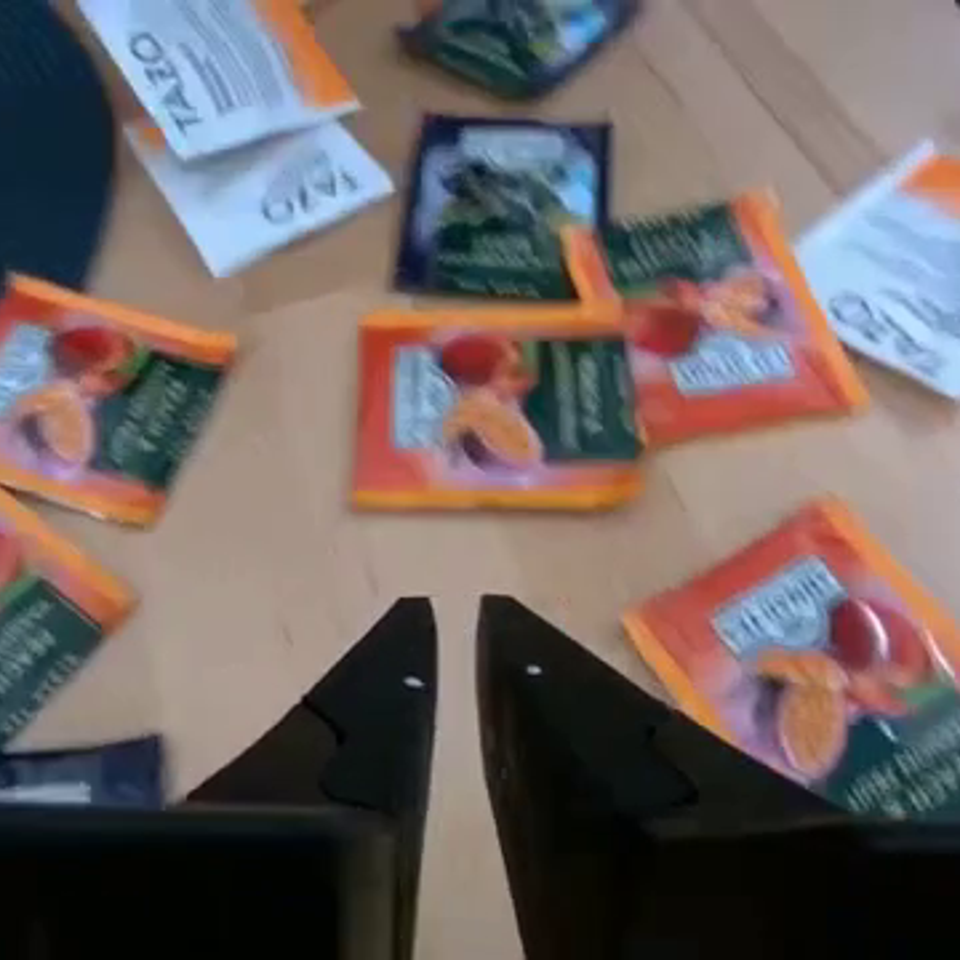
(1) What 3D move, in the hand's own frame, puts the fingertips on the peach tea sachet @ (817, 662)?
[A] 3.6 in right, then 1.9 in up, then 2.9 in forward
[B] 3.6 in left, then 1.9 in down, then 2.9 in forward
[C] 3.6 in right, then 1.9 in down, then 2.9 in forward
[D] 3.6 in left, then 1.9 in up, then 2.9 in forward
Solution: C
